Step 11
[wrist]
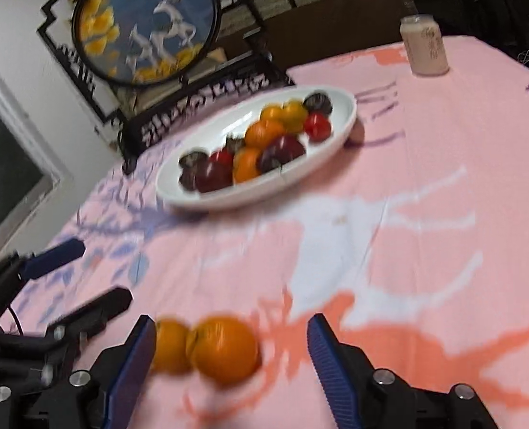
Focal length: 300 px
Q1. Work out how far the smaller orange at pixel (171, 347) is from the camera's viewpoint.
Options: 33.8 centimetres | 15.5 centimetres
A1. 15.5 centimetres

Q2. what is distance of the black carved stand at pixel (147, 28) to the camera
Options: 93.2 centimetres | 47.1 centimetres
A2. 47.1 centimetres

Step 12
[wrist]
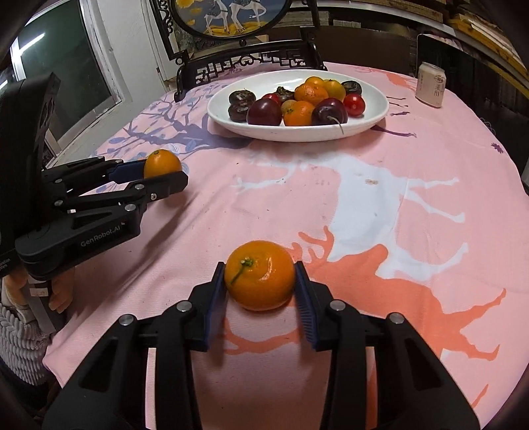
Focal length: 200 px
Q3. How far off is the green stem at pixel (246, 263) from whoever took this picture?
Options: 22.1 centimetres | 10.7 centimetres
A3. 10.7 centimetres

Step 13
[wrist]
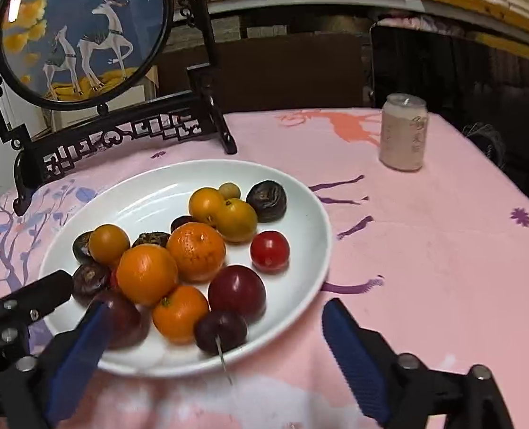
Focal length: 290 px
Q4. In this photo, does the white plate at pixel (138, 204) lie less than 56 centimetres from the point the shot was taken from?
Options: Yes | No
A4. Yes

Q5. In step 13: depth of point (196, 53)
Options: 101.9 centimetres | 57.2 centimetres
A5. 101.9 centimetres

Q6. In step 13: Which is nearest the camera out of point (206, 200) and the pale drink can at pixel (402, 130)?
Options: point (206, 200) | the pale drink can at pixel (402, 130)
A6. point (206, 200)

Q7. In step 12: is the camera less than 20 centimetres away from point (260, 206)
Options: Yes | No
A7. Yes

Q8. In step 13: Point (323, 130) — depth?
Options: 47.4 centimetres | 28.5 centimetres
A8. 47.4 centimetres

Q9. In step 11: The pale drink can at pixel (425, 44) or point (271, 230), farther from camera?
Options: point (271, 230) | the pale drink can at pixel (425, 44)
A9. the pale drink can at pixel (425, 44)

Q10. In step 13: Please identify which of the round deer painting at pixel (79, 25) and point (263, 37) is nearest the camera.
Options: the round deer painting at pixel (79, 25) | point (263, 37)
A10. the round deer painting at pixel (79, 25)

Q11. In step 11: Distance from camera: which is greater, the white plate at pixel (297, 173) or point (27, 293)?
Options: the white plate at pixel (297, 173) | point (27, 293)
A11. point (27, 293)

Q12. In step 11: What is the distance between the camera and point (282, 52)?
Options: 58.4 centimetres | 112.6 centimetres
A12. 112.6 centimetres

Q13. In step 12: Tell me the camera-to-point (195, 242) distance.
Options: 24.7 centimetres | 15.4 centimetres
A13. 15.4 centimetres

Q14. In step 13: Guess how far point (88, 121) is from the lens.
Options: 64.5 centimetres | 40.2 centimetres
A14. 40.2 centimetres

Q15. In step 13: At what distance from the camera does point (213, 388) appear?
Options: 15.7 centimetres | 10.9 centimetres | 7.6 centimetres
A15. 15.7 centimetres

